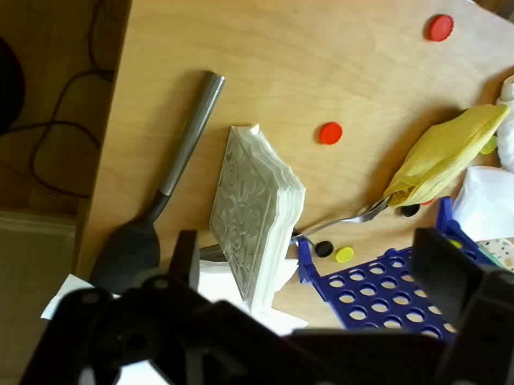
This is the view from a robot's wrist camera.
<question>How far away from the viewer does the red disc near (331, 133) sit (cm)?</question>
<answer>It's roughly 54.3 cm from the lens.</answer>
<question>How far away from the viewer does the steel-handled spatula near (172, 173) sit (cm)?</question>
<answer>It's roughly 49.6 cm from the lens.</answer>
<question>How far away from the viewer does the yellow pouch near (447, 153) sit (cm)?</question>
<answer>It's roughly 56.8 cm from the lens.</answer>
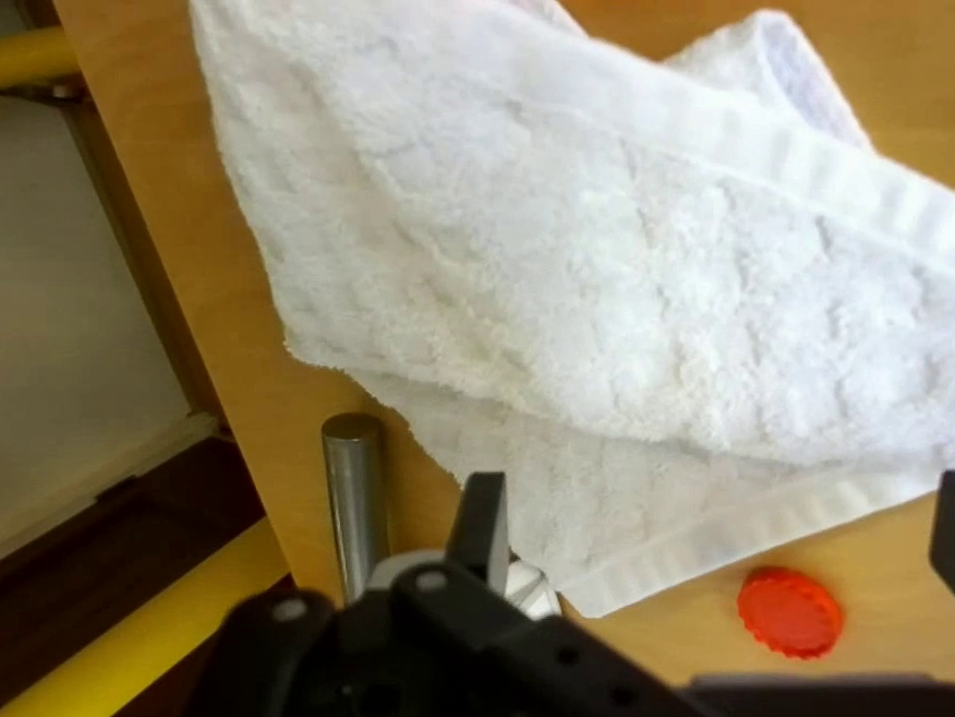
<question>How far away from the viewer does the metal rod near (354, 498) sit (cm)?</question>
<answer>It's roughly 31.8 cm from the lens.</answer>
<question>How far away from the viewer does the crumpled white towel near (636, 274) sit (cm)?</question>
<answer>It's roughly 17.5 cm from the lens.</answer>
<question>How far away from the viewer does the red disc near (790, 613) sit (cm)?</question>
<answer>It's roughly 24.8 cm from the lens.</answer>
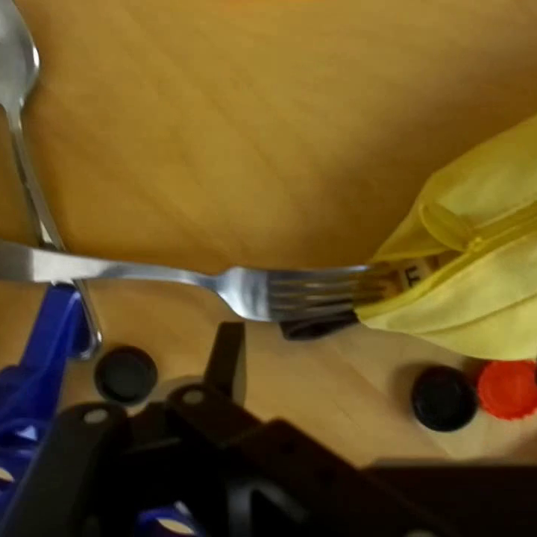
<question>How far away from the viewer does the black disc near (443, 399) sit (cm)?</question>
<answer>It's roughly 26.1 cm from the lens.</answer>
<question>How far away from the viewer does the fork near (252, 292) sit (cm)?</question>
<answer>It's roughly 25.4 cm from the lens.</answer>
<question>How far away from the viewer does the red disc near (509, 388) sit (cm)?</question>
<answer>It's roughly 25.6 cm from the lens.</answer>
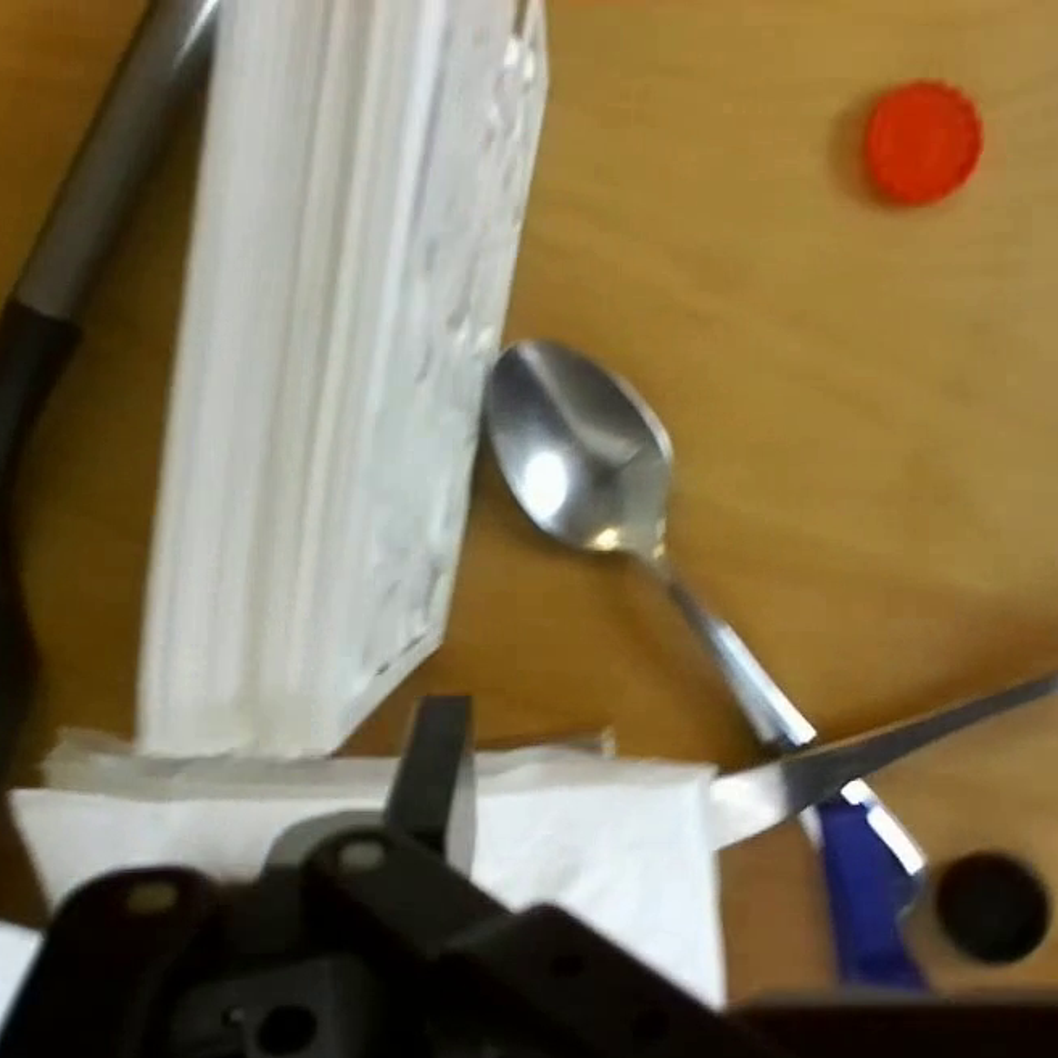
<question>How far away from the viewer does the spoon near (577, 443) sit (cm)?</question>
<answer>It's roughly 32.2 cm from the lens.</answer>
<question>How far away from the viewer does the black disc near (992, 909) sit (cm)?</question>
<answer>It's roughly 33.8 cm from the lens.</answer>
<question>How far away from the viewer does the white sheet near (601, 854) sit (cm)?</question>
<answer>It's roughly 26.0 cm from the lens.</answer>
